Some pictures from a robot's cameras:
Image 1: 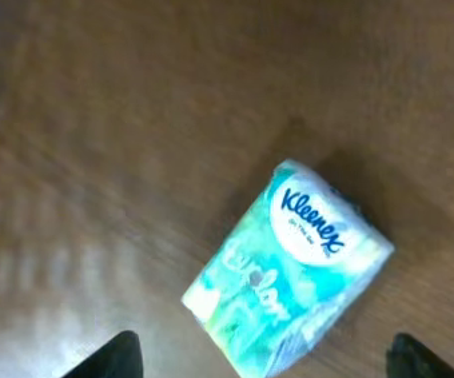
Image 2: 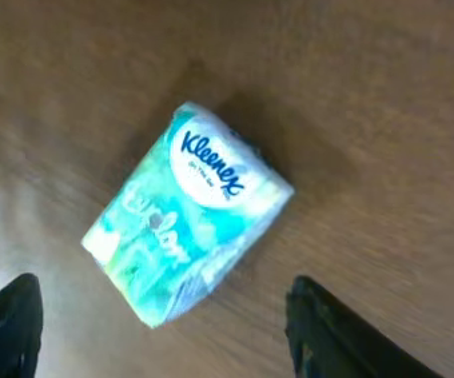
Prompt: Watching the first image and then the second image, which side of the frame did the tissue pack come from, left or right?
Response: right

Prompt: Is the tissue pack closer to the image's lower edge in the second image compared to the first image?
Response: no

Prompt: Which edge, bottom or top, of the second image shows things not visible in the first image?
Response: bottom

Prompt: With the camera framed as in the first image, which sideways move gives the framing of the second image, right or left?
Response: right

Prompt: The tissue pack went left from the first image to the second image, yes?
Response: yes

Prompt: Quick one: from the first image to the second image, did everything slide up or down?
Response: up

